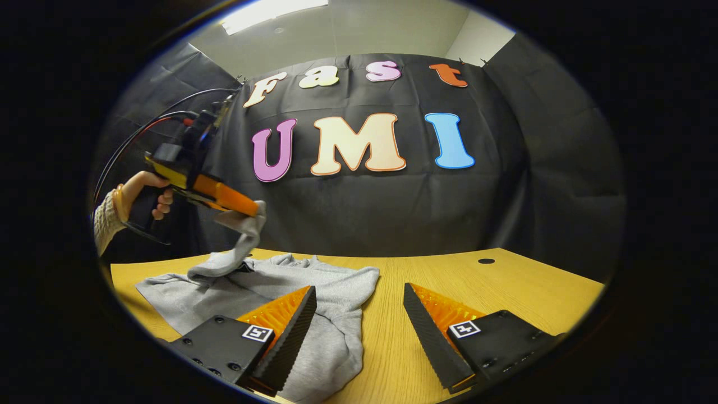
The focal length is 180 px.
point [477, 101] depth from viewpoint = 61.3 cm.
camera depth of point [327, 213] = 70.8 cm.
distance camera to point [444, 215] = 62.6 cm.
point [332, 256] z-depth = 68.3 cm.
